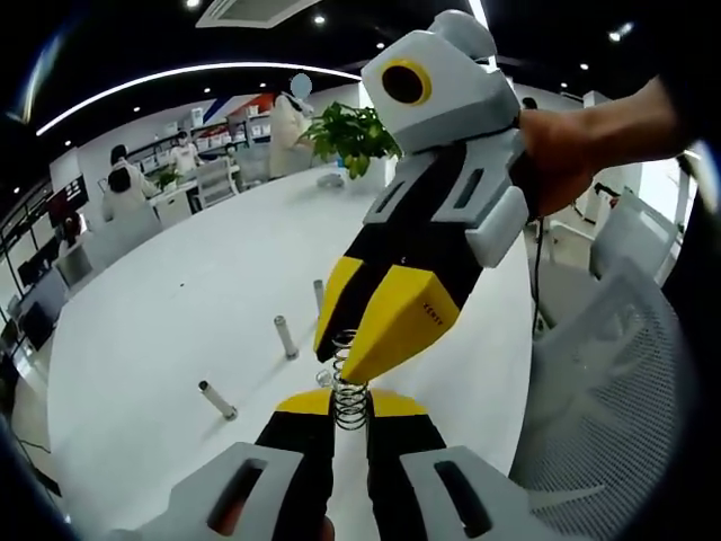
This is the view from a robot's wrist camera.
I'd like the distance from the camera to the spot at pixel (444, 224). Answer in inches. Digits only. 3.2
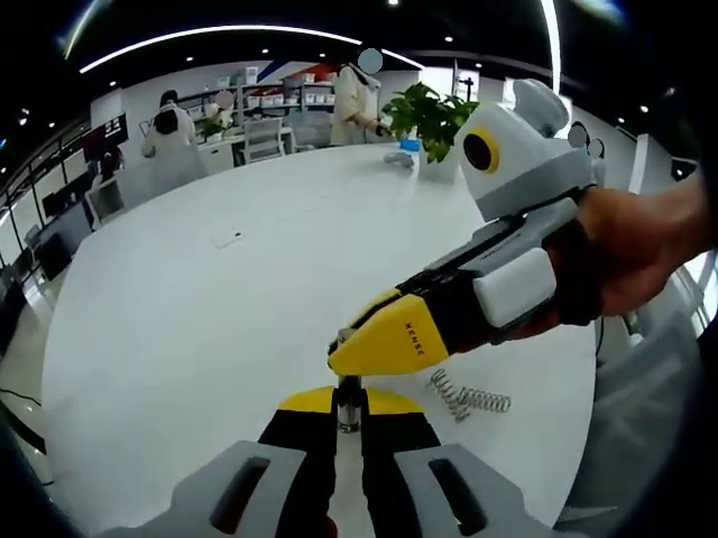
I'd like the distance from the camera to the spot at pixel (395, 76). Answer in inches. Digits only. 171.6
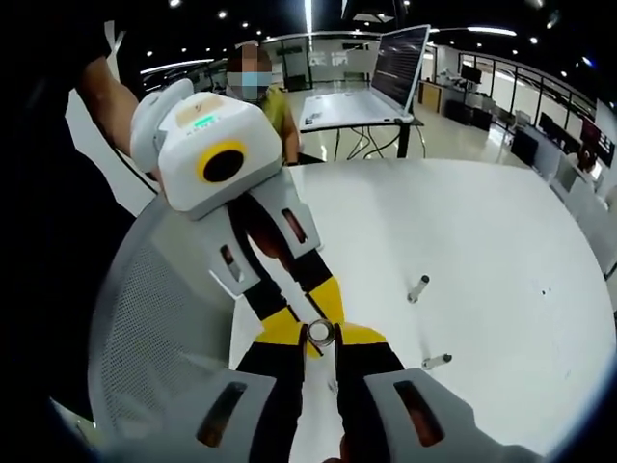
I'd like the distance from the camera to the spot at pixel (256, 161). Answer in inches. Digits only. 4.2
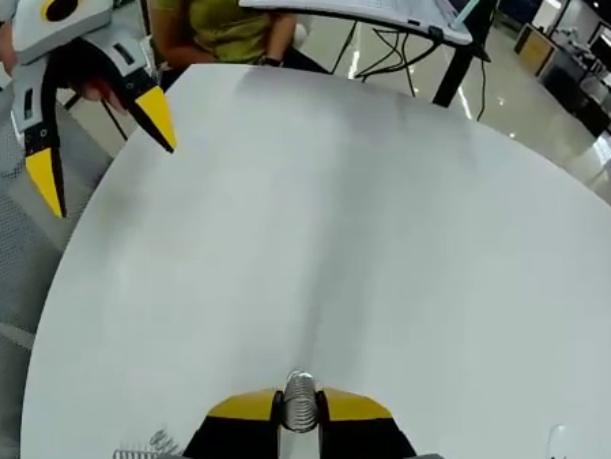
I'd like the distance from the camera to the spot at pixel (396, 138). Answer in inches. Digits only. 13.5
